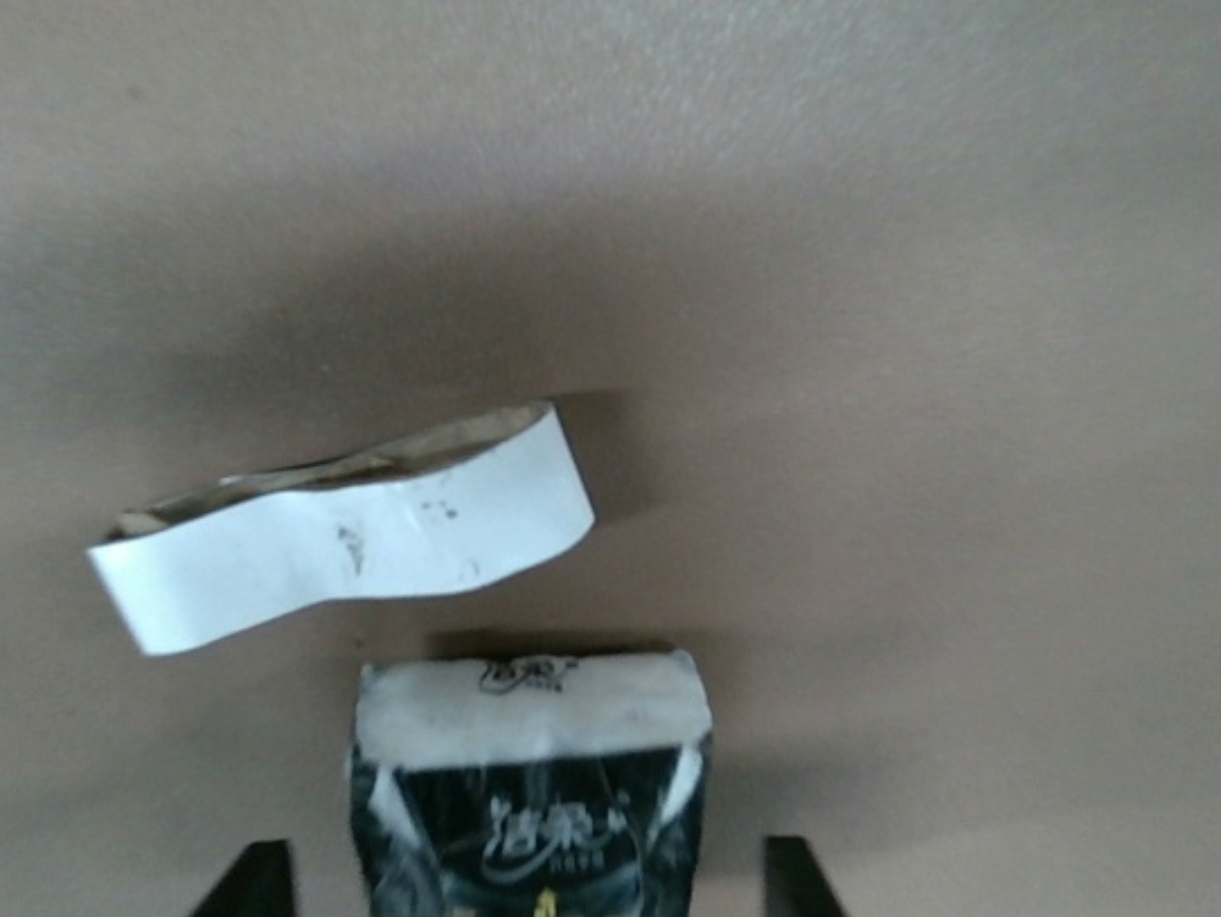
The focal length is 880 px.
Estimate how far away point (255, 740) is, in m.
0.156
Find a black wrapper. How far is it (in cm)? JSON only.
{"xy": [528, 893], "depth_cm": 12.8}
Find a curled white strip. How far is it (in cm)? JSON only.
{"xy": [348, 530], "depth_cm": 11.8}
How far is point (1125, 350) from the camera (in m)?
0.129
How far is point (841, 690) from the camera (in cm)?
15.3
